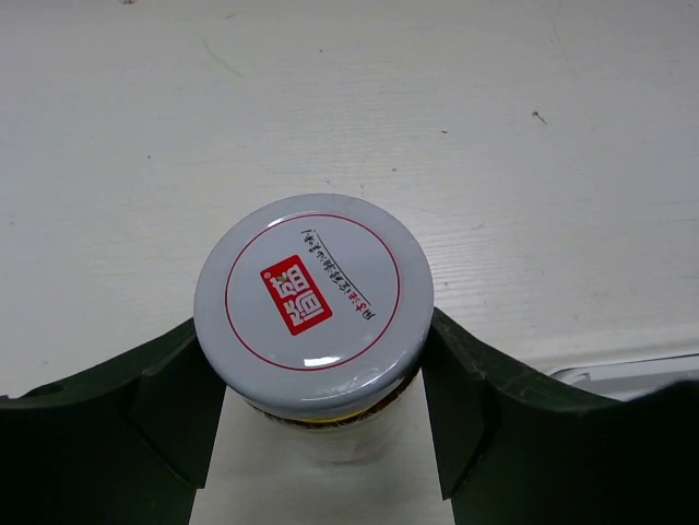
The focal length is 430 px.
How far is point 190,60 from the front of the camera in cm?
25.6

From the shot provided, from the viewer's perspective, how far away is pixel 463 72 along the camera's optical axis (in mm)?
249

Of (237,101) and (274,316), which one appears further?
(237,101)

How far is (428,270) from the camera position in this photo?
11.1 cm

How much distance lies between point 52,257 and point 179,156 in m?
0.09

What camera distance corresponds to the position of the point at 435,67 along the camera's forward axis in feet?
0.82

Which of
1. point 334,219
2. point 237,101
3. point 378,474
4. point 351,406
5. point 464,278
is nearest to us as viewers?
point 351,406

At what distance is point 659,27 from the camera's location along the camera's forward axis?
0.832ft

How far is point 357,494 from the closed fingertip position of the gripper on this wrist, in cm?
9.8

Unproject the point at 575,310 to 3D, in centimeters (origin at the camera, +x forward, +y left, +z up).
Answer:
(21.2, -11.7, -2.2)

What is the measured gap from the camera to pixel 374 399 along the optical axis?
0.10 metres

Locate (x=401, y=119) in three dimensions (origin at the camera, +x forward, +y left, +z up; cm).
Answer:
(24.2, -3.4, 8.3)

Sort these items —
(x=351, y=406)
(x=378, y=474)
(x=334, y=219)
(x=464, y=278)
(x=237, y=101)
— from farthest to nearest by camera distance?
(x=237, y=101)
(x=464, y=278)
(x=378, y=474)
(x=334, y=219)
(x=351, y=406)

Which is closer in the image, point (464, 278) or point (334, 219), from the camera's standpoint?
point (334, 219)

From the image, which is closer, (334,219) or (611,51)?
(334,219)

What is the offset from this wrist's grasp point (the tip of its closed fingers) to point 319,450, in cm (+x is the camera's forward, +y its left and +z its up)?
(4.1, 0.4, -6.5)

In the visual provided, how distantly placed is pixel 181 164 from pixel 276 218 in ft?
0.47

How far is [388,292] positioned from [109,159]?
20.6 cm

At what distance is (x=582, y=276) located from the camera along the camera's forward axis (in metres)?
0.22

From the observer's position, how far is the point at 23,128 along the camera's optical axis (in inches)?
9.71

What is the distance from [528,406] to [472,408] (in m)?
0.02

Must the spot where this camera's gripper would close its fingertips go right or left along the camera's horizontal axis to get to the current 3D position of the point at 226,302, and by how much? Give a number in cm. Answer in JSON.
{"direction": "left", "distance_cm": 2.4}

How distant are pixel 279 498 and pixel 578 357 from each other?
0.16 m

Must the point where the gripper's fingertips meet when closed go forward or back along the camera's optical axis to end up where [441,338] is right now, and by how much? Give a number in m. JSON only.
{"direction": "back", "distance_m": 0.036}

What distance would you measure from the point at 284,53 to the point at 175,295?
15.6cm

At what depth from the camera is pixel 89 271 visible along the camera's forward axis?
22.3 centimetres

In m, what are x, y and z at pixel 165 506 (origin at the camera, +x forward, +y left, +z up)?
(0.093, 0.038, -0.052)
